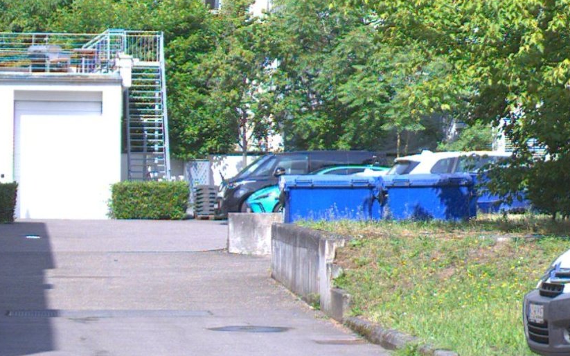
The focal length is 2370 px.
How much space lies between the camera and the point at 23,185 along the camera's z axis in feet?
219

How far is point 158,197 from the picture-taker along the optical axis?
65.1 m

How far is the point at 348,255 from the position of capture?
82.9 ft

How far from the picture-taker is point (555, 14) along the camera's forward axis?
77.9 ft

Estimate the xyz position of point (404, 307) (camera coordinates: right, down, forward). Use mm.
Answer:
(1169, 1267, 23332)

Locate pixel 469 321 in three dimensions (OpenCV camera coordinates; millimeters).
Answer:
(1597, 1231, 20466)

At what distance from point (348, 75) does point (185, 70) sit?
5.53 metres

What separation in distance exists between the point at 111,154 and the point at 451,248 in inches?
1699

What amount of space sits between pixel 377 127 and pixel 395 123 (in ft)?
7.36

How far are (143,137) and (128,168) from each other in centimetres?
96

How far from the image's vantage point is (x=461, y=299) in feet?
74.6

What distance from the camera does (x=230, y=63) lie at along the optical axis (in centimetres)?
7321

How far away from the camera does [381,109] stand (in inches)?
2919

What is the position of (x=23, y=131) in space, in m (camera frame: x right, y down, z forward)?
(-7.29, -1.28, 66.71)

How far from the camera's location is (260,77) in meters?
73.9

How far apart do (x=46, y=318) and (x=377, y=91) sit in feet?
154

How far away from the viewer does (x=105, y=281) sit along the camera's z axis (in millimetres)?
31167

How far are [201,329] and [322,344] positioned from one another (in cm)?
236
